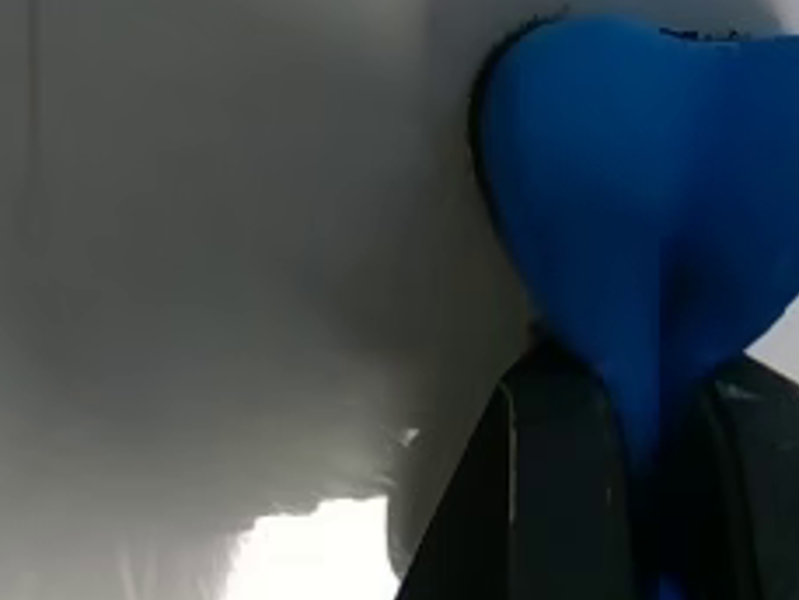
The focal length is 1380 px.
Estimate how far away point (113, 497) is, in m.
0.13
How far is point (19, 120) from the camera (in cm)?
11.3
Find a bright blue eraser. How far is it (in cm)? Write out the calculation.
Location: (675, 197)
Edges: (482, 73), (784, 310)
Apparent size = √((784 - 482)² + (310 - 73)²) = 384 px
Actual size ≈ 3.4 cm
Distance from the camera = focal length × actual size / apparent size = 1380 × 3.4 / 384 = 12.2 cm
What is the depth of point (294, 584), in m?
0.14
